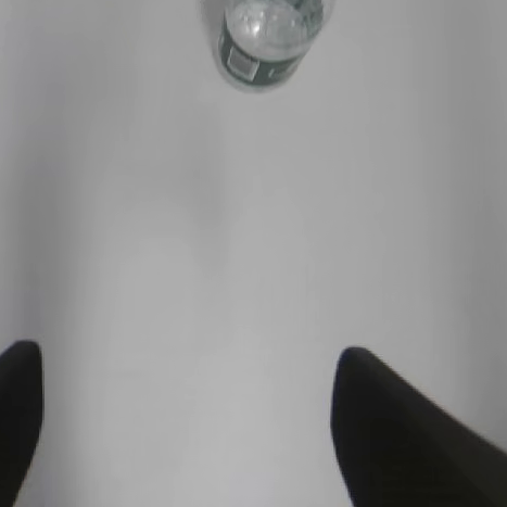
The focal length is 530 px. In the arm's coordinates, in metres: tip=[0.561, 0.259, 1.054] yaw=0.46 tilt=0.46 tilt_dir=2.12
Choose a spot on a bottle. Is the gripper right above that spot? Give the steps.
Bottle: at (271, 26)
Spot straight below the gripper: (203, 303)
Offset right in the picture ≈ 0.042 m
Offset up in the picture ≈ 0.179 m
Picture right, in the arm's axes = (cos(yaw), sin(yaw)) = (cos(0.46), sin(0.46)) = (0.896, 0.444)
Picture up, in the arm's axes = (-sin(yaw), cos(yaw)) = (-0.444, 0.896)
Move = offset right × picture right + offset up × picture up = 0.042 × (0.896, 0.444) + 0.179 × (-0.444, 0.896) = (-0.042, 0.179) m
Target = tip + move = (0.561, 0.259) + (-0.042, 0.179) = (0.519, 0.438) m
Distance to move = √((-0.042)² + 0.179²) = 0.184 m
Lined up (within 0.02 m)? 0.184 ≥ 0.02, so no
